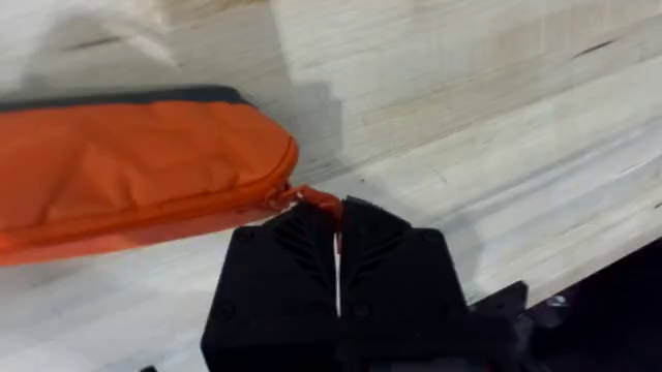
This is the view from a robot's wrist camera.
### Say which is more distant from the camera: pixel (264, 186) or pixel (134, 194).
pixel (264, 186)

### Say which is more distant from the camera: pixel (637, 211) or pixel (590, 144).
pixel (637, 211)

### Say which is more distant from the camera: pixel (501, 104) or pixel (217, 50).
pixel (501, 104)

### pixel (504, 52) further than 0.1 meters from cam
Yes.

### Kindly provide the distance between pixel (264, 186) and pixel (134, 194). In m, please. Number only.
0.062

